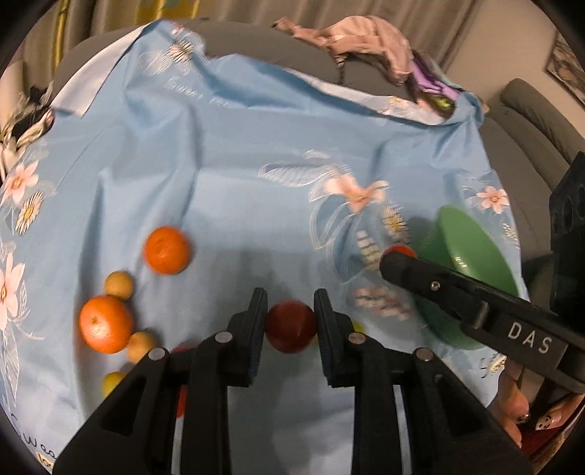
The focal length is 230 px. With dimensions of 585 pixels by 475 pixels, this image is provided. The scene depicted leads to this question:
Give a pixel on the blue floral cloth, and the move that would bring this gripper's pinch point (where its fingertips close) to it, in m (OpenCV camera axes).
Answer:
(238,154), offset (-0.077, -0.155, 0.164)

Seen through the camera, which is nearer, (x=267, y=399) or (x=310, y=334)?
(x=310, y=334)

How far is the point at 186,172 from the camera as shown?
0.211 metres

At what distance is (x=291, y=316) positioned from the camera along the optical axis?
10.3 cm

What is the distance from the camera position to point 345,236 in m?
0.233

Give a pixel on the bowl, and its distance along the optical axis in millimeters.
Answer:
(472,252), 266 millimeters

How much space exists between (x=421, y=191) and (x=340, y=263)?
32.8 cm

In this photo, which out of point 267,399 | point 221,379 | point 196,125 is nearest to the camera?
point 221,379

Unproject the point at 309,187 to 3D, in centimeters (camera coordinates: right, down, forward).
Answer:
(2.0, -6.4, 26.9)

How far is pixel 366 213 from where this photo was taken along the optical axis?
247 mm

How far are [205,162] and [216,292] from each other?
166 mm

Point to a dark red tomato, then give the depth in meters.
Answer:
(291, 326), 0.101 meters

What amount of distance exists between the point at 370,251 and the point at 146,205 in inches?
9.04

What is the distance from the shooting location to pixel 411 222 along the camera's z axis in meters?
0.333

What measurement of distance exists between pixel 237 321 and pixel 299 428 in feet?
0.393

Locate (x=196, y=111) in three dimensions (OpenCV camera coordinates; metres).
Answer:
(-0.185, -0.242, 0.348)

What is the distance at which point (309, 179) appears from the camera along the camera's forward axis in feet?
0.888

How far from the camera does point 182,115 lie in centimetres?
25.3

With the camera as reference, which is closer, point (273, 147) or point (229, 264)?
point (229, 264)

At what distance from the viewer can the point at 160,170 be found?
8.15 inches
